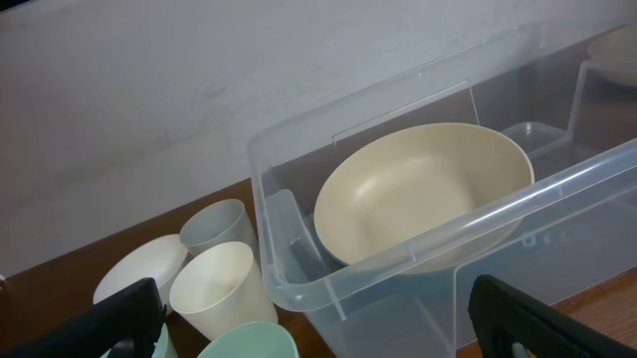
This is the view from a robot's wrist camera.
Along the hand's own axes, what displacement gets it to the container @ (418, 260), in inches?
right: 1.8 inches, then down: 1.0 inches, then forward: 1.8 inches
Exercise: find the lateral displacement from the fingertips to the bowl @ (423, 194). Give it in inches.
right: 4.6 inches
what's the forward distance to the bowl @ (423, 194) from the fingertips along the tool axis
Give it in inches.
9.7 inches
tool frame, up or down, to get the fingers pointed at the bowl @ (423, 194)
down
